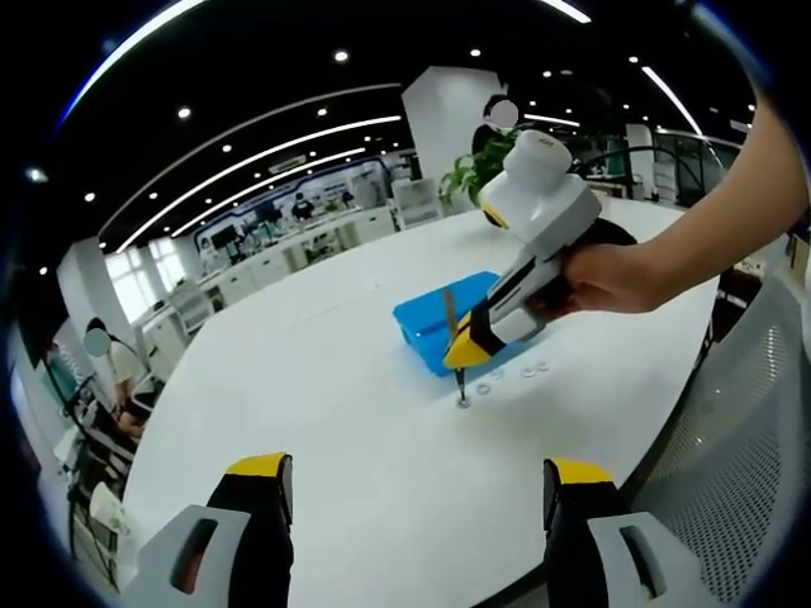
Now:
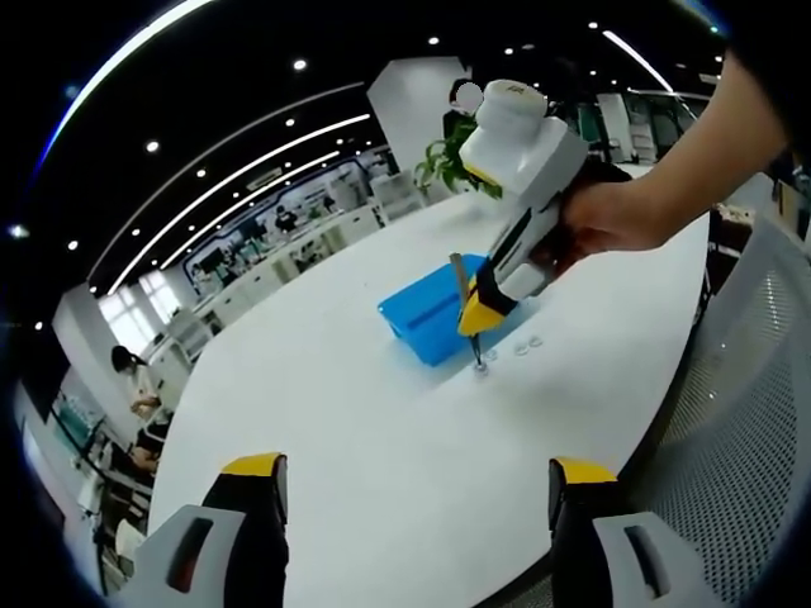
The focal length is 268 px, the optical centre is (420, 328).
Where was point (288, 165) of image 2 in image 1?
[313, 154]
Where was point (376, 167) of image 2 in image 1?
[400, 170]
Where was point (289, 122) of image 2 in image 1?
[321, 111]
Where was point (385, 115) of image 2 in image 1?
[417, 120]
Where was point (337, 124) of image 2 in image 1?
[368, 121]
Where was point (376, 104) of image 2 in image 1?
[409, 107]
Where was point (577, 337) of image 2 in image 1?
[578, 369]
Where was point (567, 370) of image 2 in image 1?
[565, 399]
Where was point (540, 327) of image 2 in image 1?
[545, 354]
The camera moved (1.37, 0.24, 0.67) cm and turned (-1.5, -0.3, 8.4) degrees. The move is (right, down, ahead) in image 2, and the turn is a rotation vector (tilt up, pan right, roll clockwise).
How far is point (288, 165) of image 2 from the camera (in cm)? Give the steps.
Match in image 1: (313, 154)
Lens distortion: too large to triangulate
Estimated depth ≈ 392.0 cm
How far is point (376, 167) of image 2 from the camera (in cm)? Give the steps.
Match in image 1: (400, 170)
Lens distortion: too large to triangulate
Estimated depth ≈ 447.5 cm
